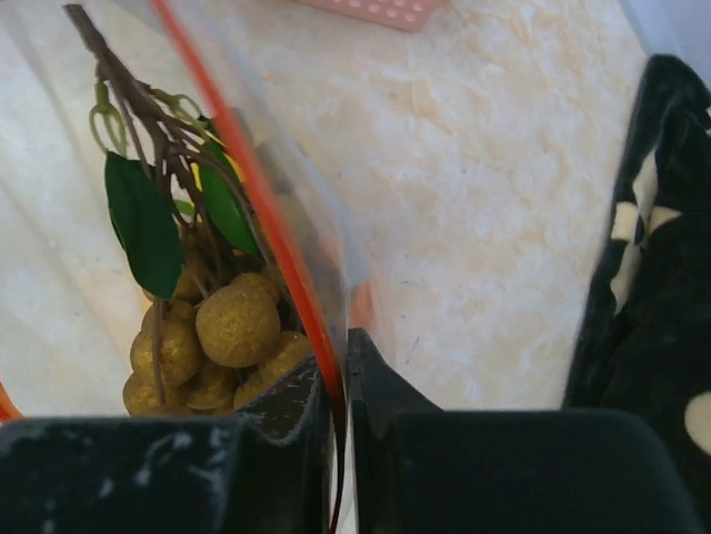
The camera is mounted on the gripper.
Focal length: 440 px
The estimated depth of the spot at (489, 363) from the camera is 38.0 cm.
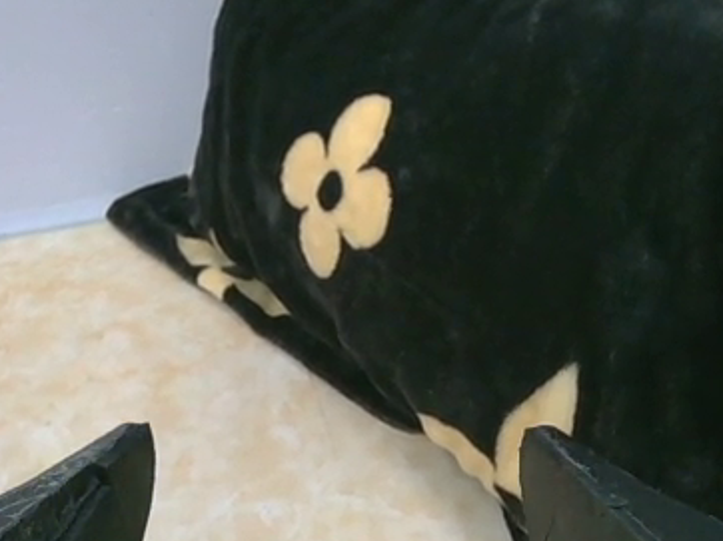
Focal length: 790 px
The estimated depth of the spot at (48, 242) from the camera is 72.7 cm.
